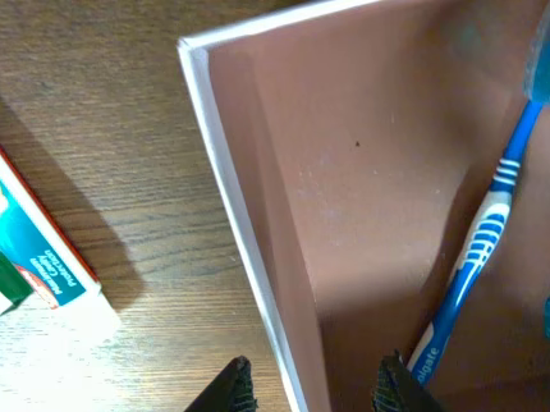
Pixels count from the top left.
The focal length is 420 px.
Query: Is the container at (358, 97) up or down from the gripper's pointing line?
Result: up
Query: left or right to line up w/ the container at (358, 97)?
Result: right
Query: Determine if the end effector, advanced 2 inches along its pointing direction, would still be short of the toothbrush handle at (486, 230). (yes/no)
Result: yes
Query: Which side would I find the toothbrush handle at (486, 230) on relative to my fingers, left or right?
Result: right
